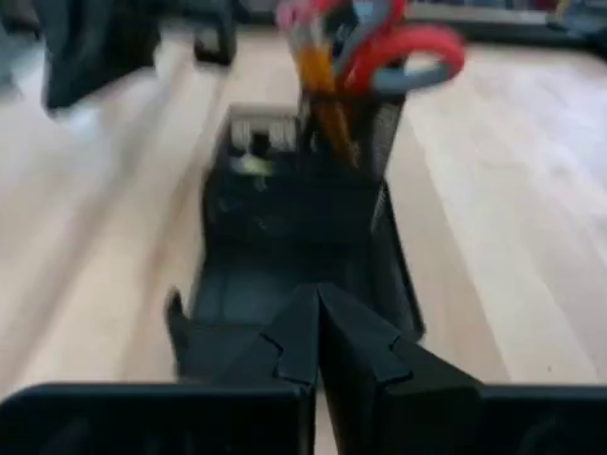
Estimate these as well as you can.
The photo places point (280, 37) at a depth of 0.55 m.
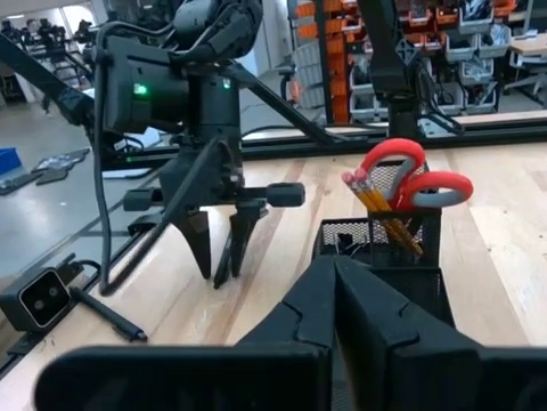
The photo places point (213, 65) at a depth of 0.34 m.
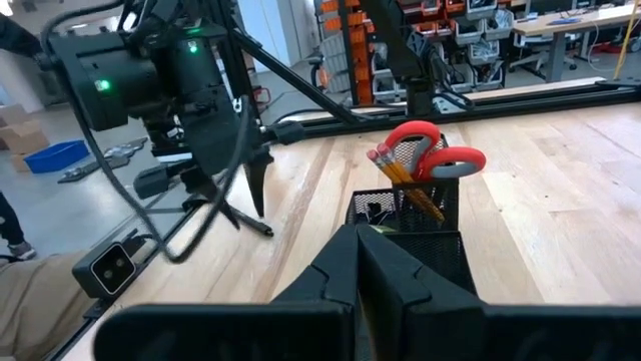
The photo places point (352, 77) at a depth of 2.60 m.
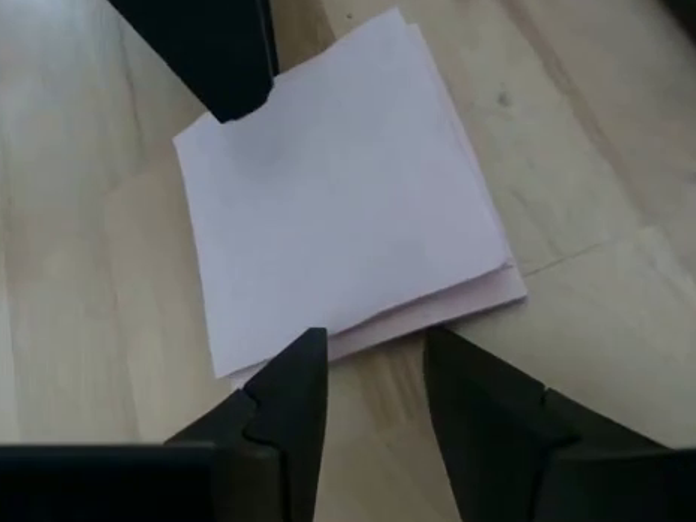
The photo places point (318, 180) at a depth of 0.13 m.
